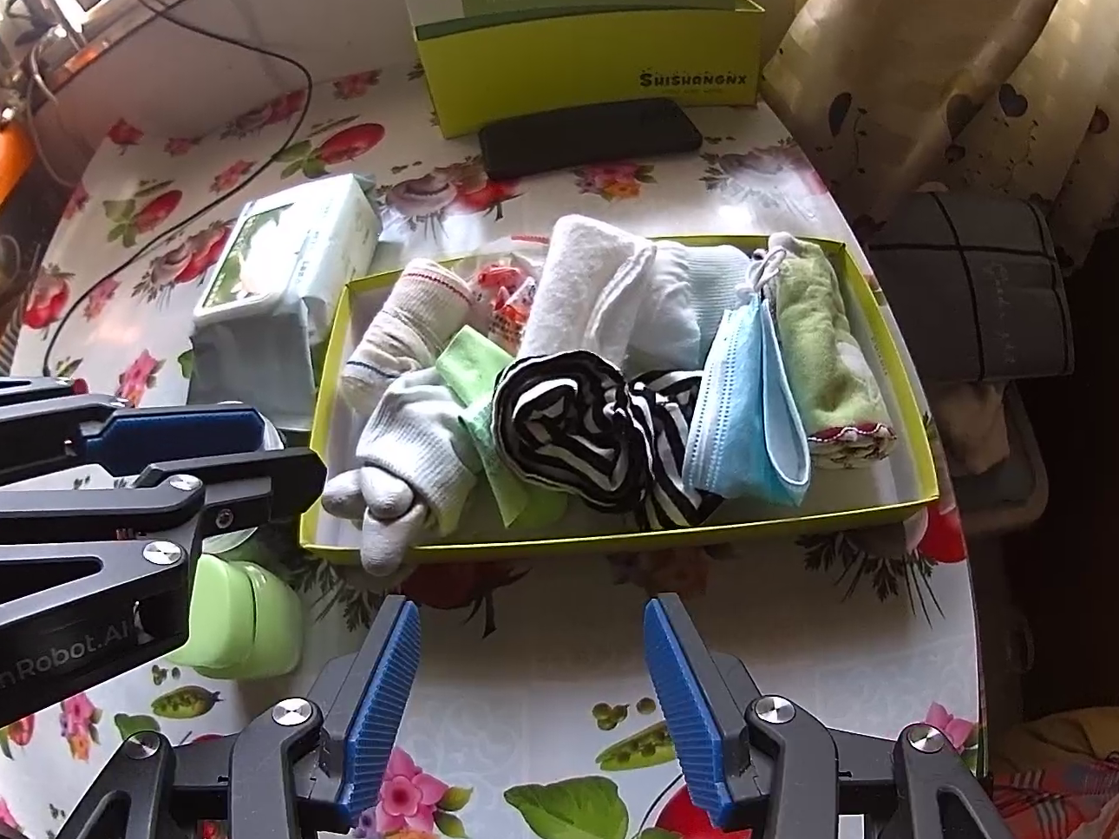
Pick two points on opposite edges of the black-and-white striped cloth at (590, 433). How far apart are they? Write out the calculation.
Actual size ~ 7.7 cm
Opposite edges: (493, 416), (684, 451)
Size in pixels = sqrt((684 - 493)**2 + (451 - 416)**2) = 194 px
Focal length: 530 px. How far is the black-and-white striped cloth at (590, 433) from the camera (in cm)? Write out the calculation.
Depth = focal length * actual size / size in pixels = 530 * 7.7 / 194 = 21.0 cm
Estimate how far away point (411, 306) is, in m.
0.242
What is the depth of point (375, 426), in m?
0.218
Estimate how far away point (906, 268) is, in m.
0.448
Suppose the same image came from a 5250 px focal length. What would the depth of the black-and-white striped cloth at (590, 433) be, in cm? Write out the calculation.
Depth = focal length * actual size / size in pixels = 5250 * 7.7 / 194 = 208.4 cm
